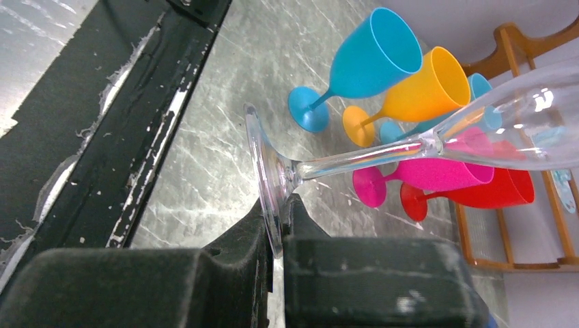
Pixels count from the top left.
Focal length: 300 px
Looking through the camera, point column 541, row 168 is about 0.138 m away.
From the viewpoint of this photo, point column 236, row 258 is 0.071 m away.
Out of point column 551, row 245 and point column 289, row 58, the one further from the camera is point column 551, row 245.
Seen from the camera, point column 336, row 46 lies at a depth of 0.538 m.
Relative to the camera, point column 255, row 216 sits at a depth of 0.112 m.
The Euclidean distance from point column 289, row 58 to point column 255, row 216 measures 0.390 m.
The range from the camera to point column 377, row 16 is 0.324 m.
